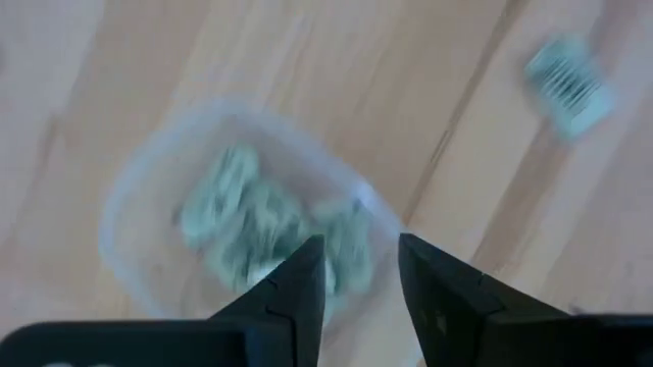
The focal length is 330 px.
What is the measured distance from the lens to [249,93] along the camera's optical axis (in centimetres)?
16.4

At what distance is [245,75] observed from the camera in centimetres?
16.3

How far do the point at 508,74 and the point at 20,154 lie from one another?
0.249 m

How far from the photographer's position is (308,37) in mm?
162

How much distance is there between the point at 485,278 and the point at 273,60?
5.40 inches

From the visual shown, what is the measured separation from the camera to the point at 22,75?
0.158 meters

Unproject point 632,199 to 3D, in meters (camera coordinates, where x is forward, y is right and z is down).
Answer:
(0.181, 0.168, 0.007)

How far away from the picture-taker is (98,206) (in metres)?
0.166

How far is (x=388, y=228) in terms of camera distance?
6.91 inches

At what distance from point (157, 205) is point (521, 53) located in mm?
203

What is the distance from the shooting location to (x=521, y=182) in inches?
6.96

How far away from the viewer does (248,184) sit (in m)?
0.153

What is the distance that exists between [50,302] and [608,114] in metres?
0.311

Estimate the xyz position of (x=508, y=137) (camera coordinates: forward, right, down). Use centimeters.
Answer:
(17.3, 9.5, -2.6)

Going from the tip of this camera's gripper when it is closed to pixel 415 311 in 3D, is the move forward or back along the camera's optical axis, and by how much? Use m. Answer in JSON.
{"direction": "back", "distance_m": 0.019}

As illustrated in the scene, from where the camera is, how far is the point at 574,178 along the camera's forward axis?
0.178 m

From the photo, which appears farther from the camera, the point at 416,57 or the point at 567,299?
the point at 567,299

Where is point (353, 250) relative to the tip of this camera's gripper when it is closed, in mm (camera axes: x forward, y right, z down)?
(60, 2, 13)

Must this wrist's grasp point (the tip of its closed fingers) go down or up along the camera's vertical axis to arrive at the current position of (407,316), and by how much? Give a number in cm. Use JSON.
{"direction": "down", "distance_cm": 5.3}

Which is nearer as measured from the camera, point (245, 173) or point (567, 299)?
point (245, 173)

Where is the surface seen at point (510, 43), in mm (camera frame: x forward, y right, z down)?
(168, 93, -74)

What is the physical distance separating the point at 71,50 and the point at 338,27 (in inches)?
5.09

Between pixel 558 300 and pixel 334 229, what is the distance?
0.451 feet

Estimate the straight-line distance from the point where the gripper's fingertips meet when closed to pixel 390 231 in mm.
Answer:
70
